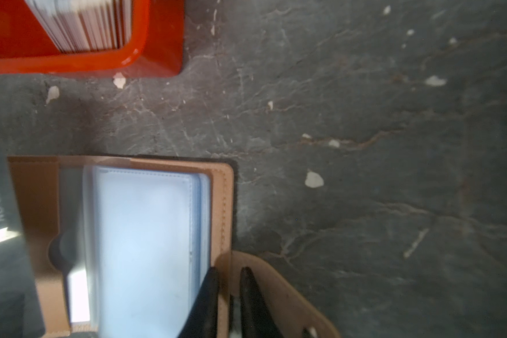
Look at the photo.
To get closer to the black VIP credit card @ (3, 307), which way should the gripper slide sideways in the camera's view, left or right?

left

Panning which way, right or left, would carry the orange tray @ (9, 44) out of view before it ever reaches the centre?

right

